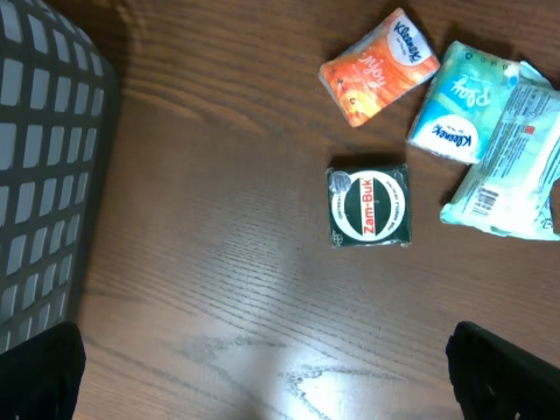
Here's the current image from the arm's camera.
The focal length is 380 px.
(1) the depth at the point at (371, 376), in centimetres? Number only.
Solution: 34.5
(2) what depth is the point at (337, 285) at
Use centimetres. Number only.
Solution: 33.6
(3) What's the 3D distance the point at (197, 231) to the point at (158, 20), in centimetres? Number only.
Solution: 18.8
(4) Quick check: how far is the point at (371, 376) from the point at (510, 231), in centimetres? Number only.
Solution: 17.1
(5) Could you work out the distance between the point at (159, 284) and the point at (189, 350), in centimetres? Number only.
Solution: 7.2
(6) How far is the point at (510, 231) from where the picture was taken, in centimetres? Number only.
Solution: 28.3
